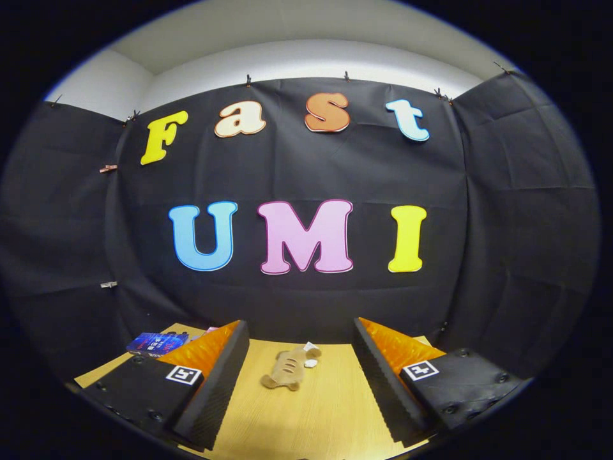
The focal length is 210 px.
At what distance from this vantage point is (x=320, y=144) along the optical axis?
78.4cm

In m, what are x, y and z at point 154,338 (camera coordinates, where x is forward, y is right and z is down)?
(0.558, -0.605, 0.488)

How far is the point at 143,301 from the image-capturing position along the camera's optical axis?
82.0 cm

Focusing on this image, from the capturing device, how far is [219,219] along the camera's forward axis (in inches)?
30.65

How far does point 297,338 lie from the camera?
0.78 meters

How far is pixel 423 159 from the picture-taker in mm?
786

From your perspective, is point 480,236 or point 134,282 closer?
point 480,236

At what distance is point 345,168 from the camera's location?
0.78m

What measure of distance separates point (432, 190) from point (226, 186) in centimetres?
86.8

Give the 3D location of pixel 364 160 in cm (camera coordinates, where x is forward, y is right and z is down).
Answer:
(78.6, 23.7, -32.7)

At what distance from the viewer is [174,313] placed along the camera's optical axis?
33.14 inches

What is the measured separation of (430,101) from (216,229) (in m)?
1.33

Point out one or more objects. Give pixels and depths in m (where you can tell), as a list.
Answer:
- small tan shoe (286,370): 0.474 m
- blue packet (157,343): 0.522 m
- wooden tabletop (295,421)

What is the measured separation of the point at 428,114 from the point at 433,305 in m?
1.08

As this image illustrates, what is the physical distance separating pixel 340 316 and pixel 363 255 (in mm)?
297

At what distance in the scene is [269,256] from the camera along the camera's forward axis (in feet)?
2.54
